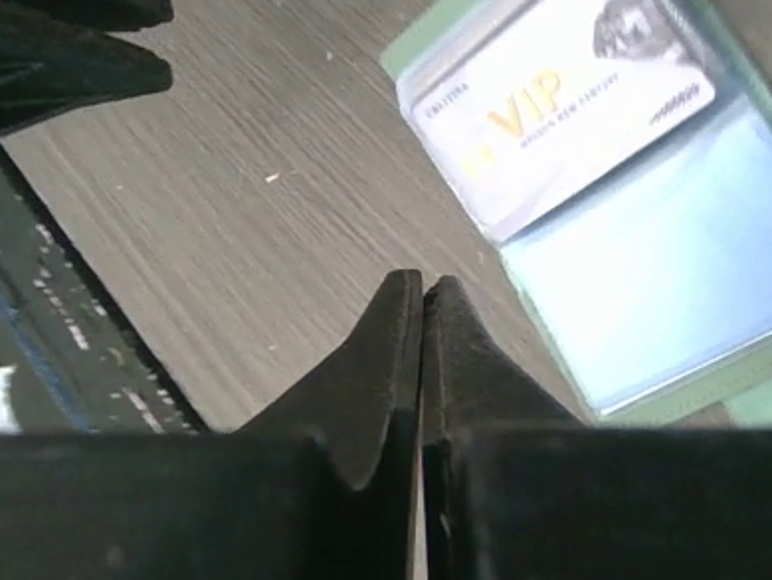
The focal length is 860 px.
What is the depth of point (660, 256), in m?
0.262
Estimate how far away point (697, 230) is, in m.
0.256
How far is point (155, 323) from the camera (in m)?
0.401
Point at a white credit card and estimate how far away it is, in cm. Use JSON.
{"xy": [584, 80], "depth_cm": 25.5}
